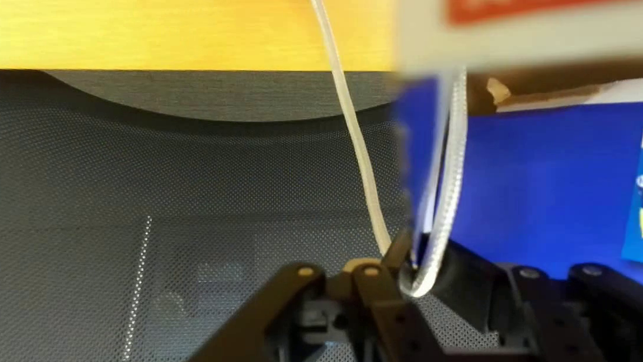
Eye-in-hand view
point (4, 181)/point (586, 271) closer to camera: Point (586, 271).
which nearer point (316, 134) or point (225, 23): Point (225, 23).
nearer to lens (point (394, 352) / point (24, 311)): Point (394, 352).
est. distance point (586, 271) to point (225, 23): 264 millimetres.
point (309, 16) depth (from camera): 300 millimetres.
